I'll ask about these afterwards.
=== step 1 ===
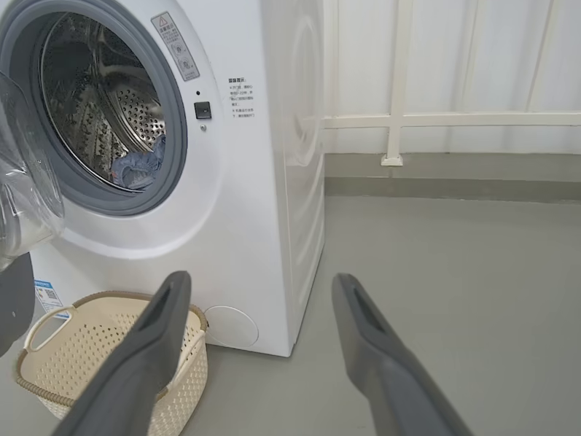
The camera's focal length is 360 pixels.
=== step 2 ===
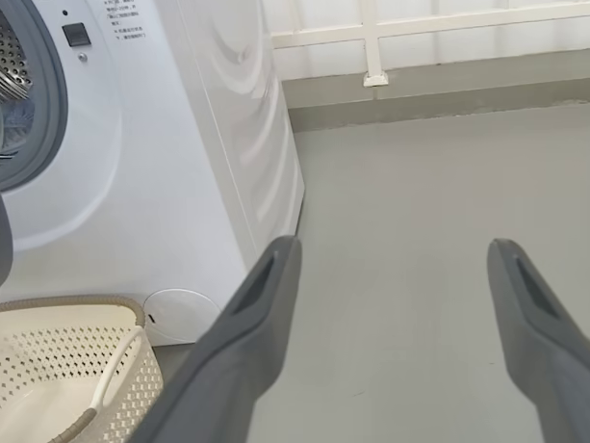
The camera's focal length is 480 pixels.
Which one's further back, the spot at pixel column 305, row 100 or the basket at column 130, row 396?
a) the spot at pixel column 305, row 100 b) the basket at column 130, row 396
a

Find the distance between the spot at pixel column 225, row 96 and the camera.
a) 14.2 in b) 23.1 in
b

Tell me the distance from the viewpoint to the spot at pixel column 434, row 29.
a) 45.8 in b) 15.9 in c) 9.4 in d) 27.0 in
a

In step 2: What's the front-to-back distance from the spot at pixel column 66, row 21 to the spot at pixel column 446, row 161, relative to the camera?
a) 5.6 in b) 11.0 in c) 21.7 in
c

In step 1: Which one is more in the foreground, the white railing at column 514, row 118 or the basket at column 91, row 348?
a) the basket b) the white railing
a

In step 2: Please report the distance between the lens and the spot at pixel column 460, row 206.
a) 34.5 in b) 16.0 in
a

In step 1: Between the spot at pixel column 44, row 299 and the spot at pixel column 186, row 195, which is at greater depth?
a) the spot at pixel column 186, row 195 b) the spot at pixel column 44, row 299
b

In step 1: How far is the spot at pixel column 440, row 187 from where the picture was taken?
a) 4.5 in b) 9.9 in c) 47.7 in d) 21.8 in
c

